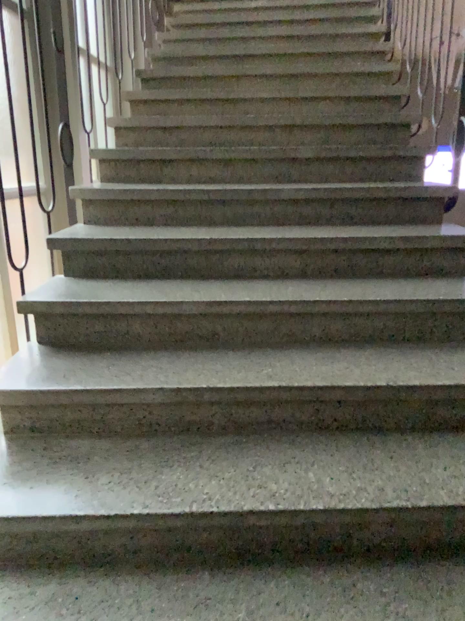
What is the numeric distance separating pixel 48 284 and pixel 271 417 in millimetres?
952

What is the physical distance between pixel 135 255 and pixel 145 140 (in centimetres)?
96

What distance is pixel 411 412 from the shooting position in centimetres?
143

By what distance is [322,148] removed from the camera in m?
2.50

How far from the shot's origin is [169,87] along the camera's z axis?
294 centimetres

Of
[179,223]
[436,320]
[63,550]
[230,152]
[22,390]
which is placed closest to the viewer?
[63,550]

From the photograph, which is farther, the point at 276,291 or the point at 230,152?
the point at 230,152

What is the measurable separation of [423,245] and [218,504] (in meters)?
1.25

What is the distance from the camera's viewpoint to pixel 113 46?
300 centimetres

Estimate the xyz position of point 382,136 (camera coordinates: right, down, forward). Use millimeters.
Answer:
(758, -840, 2557)

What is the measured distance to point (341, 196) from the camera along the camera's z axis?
2166 mm

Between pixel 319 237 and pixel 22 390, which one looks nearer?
pixel 22 390

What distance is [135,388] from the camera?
54.4 inches

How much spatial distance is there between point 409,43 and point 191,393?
2530mm

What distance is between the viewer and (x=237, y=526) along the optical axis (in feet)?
3.86

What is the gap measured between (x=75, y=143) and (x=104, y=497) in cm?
158

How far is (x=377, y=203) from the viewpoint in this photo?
2141 mm

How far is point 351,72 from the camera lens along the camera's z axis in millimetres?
2984

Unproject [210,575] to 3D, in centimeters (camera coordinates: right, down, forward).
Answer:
(-5, 61, 115)

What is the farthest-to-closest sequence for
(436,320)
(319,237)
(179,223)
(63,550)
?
1. (179,223)
2. (319,237)
3. (436,320)
4. (63,550)

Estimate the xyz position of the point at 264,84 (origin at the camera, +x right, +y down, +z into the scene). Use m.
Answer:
(0.19, -1.26, 2.95)

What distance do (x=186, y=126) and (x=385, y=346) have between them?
1656mm

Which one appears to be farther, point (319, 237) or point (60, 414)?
point (319, 237)
